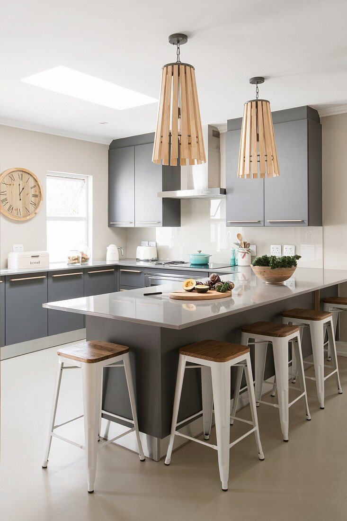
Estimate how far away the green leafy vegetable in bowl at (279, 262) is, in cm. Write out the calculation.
Edges: (251, 262), (297, 262)
True span: about 35.7 cm
Span in the image = 297 - 251 = 46 px
Focal length: about 440 px
Depth = focal length * true span / span in the image = 440 * 35.7 / 46 = 341.5 cm
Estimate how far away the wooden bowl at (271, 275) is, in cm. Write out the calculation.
Edges: (251, 268), (296, 269)
True span: about 34.9 cm
Span in the image = sqrt((296 - 251)^2 + (269 - 268)^2) = 45 px
Depth = focal length * true span / span in the image = 440 * 34.9 / 45 = 341.2 cm
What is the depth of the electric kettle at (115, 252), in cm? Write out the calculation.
Edges: (106, 253), (123, 253)
True span: about 23.1 cm
Span in the image = 123 - 106 = 17 px
Depth = focal length * true span / span in the image = 440 * 23.1 / 17 = 597.9 cm
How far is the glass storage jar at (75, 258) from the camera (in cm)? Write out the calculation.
Edges: (75, 249), (75, 264)
True span: about 19.1 cm
Span in the image = 264 - 249 = 15 px
Depth = focal length * true span / span in the image = 440 * 19.1 / 15 = 560.3 cm
